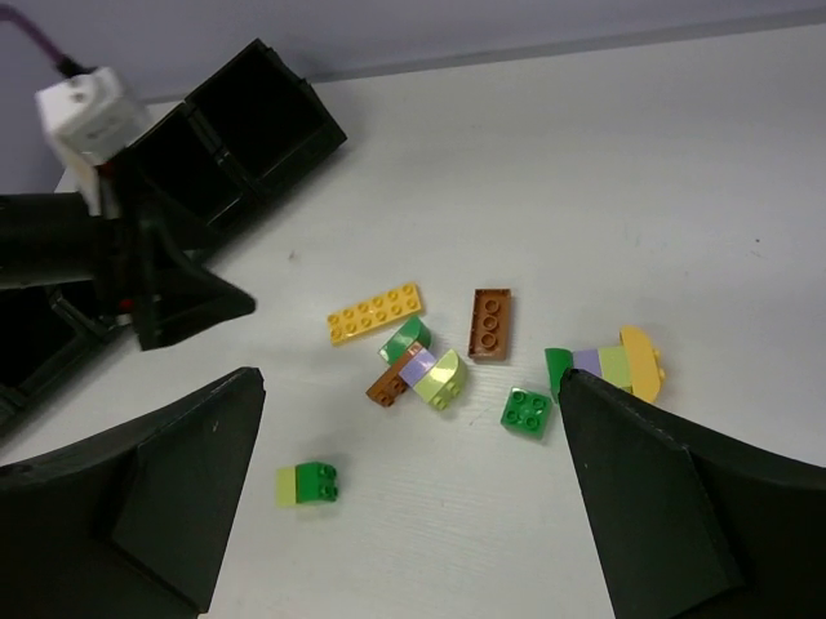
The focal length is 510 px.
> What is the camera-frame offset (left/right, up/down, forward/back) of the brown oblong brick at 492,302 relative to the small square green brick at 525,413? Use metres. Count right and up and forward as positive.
(-0.017, +0.087, +0.057)
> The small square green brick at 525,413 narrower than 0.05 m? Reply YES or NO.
YES.
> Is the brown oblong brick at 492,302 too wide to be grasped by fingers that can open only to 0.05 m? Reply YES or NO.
NO.
